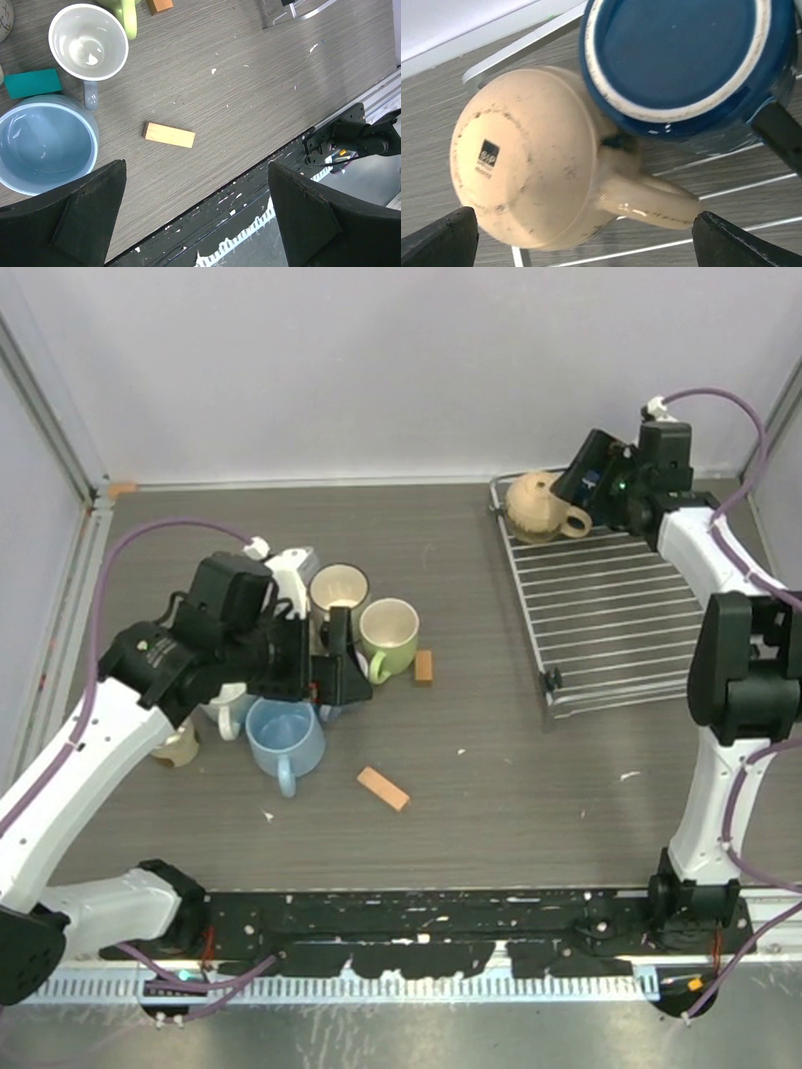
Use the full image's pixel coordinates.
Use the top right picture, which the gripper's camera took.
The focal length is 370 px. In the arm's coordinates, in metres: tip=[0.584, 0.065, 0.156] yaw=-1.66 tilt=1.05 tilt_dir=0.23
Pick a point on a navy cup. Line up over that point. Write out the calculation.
Navy cup: pixel (686, 41)
Where the gripper would land: (612, 217)
Gap right in the picture ~ 0.042 m
Gap up in the picture ~ 0.065 m
Picture right, in the arm's axes = (cos(yaw), sin(yaw)) = (cos(-1.66), sin(-1.66)) = (-0.089, -0.996)
Picture up, in the arm's axes = (-sin(yaw), cos(yaw)) = (0.996, -0.089)
Move = gap right * picture right + gap up * picture up = 0.042 * (-0.089, -0.996) + 0.065 * (0.996, -0.089) = (0.061, -0.048) m
New position = tip + move = (0.584, 0.065) + (0.061, -0.048) = (0.645, 0.017) m
Length of the move = sqrt(0.061**2 + (-0.048)**2) = 0.078 m
Already lined up (within 0.02 m)? 0.078 >= 0.02, so no
